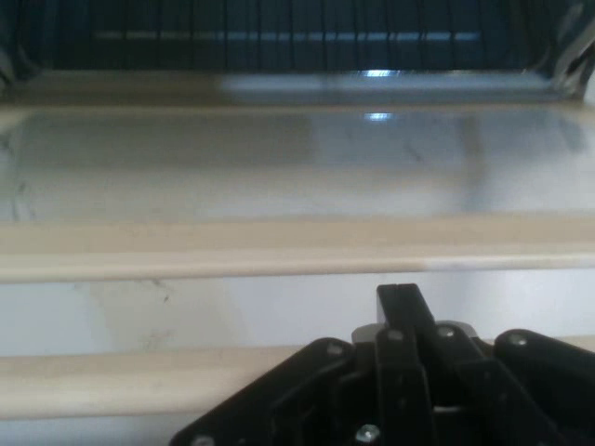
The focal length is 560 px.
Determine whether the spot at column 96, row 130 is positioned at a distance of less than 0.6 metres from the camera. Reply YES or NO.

YES

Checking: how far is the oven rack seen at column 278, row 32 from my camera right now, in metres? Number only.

0.443

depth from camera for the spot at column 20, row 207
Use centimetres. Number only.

40.2

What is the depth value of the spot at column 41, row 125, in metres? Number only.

0.420

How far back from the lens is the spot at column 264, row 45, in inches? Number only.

17.3

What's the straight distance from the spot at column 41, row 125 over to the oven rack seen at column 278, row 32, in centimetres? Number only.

19.2

